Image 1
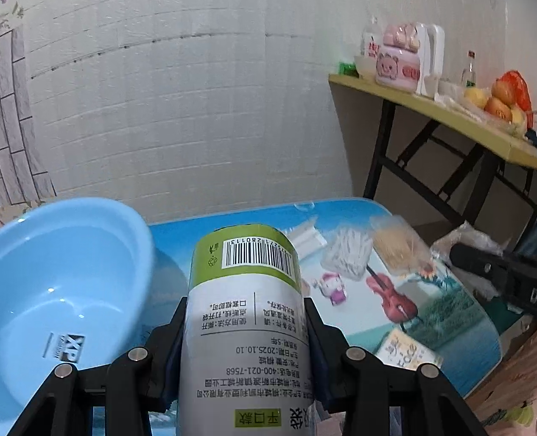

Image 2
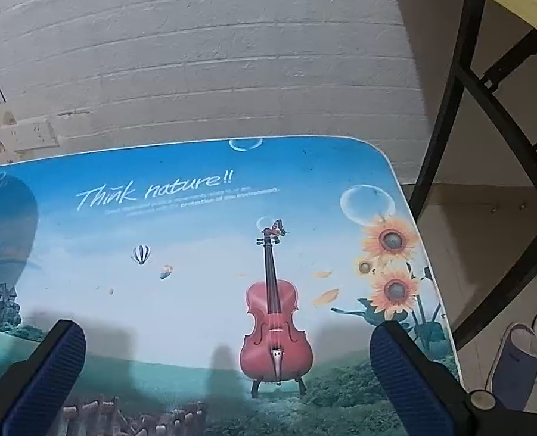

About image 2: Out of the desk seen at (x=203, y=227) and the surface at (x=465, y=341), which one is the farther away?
surface at (x=465, y=341)
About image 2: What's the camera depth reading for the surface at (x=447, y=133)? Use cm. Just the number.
72.2
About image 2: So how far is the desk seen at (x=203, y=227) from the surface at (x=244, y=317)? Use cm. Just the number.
9.0
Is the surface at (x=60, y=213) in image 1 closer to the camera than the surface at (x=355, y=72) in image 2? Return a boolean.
True
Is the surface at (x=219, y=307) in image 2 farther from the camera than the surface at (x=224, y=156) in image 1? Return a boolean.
False
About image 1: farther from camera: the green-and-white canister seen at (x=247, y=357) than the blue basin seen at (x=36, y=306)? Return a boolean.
False
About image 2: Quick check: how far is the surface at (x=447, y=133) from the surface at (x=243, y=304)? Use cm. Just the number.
67.6
